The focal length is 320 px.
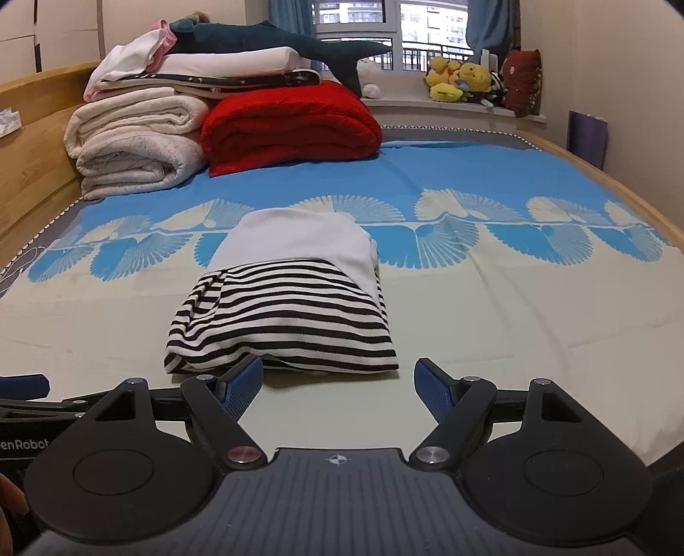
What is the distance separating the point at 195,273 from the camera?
514mm

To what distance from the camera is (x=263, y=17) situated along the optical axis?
4.202ft

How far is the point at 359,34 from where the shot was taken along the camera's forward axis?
167.0cm

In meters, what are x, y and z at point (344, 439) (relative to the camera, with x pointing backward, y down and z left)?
(-0.278, 0.142, -0.006)

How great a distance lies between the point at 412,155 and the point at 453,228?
0.503m

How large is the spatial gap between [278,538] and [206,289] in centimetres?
37.3

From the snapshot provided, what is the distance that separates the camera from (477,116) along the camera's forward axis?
1279mm

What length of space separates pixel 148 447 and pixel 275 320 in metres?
0.258

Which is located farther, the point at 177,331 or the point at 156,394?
the point at 177,331

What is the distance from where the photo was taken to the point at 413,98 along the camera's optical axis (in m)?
1.340

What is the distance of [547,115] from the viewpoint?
119.2cm

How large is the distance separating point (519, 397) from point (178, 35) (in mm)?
1336

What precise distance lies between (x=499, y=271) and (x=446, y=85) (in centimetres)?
123.5

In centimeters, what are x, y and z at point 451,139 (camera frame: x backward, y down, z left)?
(-113.9, -59.6, -45.6)

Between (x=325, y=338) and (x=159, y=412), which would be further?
(x=325, y=338)

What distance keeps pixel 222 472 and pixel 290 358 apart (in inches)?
10.19

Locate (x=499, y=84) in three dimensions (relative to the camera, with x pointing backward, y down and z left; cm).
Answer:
(-124.7, -103.8, -82.7)

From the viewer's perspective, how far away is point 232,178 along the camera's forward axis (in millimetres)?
893

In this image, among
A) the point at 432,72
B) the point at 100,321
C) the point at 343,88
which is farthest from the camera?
the point at 432,72

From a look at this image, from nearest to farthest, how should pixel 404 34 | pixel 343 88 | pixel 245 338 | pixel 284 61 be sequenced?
pixel 245 338, pixel 284 61, pixel 343 88, pixel 404 34

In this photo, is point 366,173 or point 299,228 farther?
point 366,173

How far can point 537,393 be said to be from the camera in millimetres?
75

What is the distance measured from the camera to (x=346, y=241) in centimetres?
42.9
